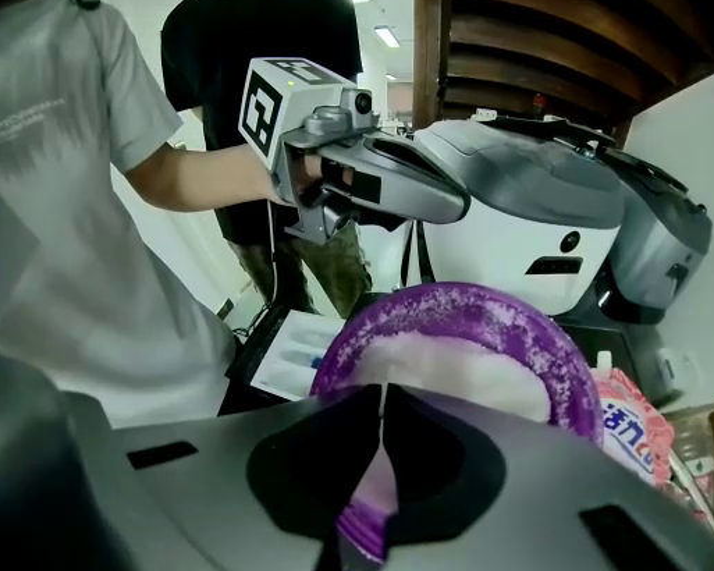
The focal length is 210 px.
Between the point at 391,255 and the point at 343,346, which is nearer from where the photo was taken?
the point at 343,346

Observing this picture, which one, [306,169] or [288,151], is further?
[306,169]

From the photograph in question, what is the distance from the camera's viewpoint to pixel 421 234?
0.57 metres

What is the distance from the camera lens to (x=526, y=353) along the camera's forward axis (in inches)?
4.94

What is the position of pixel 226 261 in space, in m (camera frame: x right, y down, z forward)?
(-0.885, -0.159, 1.318)

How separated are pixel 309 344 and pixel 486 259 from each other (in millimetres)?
387

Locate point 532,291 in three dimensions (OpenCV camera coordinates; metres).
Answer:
(0.412, 0.017, 0.398)

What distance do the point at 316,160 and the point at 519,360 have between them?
220mm

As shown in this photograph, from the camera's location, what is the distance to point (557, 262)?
1.087ft

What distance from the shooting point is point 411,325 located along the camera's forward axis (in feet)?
0.54

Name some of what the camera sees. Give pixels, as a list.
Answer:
- thin lilac strip [357, 517]

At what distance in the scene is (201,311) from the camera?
0.30 meters

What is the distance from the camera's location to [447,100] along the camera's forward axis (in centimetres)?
105.9

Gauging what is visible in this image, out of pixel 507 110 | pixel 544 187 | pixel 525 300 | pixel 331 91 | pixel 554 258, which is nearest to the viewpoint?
pixel 331 91

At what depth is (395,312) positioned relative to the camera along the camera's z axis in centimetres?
15.0

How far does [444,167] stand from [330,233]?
0.384 ft

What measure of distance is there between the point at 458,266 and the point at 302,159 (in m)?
0.41

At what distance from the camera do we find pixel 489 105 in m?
0.98
